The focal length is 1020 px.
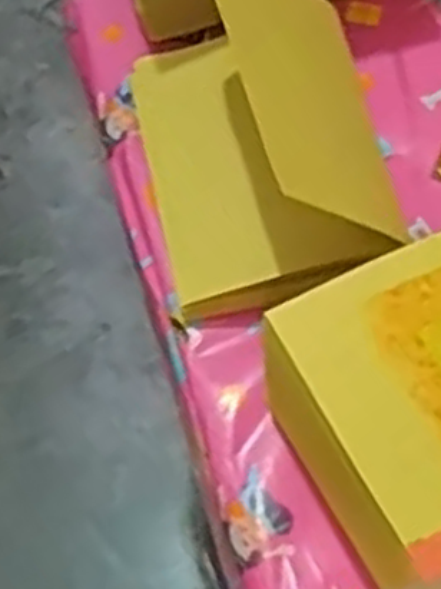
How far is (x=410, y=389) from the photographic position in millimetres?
421

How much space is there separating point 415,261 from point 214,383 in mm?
120

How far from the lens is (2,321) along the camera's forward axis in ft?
4.442

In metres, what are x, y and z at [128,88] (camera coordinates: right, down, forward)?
(-0.052, -0.118, 0.581)

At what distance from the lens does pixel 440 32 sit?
0.600 m

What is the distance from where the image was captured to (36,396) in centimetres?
131.0

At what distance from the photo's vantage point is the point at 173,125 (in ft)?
1.854

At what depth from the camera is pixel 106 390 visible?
130.7 centimetres

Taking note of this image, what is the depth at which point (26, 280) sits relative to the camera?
138.1cm

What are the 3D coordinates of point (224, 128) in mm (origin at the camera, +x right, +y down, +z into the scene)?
(2, -91, 555)

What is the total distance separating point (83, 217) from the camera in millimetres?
1433

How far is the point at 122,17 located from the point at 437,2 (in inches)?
7.60

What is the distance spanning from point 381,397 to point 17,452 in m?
0.934

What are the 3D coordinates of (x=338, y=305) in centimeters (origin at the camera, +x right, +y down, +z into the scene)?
(5.1, 0.5, 43.8)

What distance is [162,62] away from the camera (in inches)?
22.54

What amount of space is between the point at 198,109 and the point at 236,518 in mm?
221
